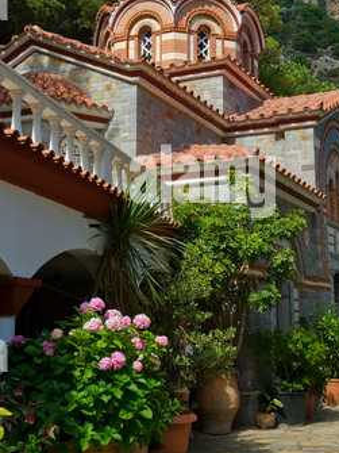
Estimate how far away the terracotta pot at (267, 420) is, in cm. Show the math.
Edge pixels: (255, 420), (276, 420)
Physical span ≈ 31.9 cm
Span in the image = 276 - 255 = 21 px
Focal length ≈ 660 px
Depth = focal length × physical span / span in the image = 660 × 31.9 / 21 = 1002.6 cm
